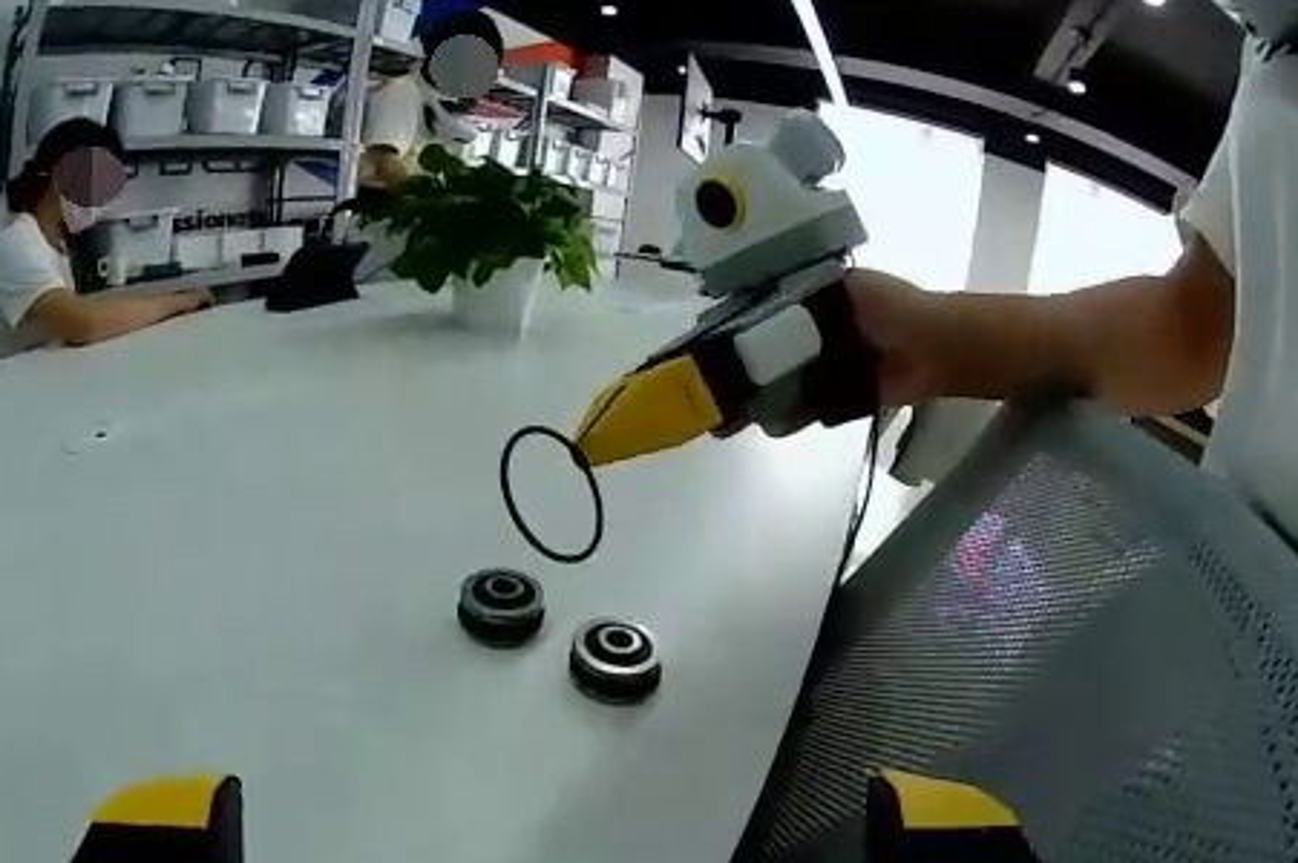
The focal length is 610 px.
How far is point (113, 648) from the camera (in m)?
0.231
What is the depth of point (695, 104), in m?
1.824
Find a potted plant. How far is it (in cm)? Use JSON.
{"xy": [479, 225], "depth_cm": 84.6}
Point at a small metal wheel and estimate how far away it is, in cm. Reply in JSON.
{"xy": [505, 599], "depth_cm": 28.9}
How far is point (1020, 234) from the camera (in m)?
4.016
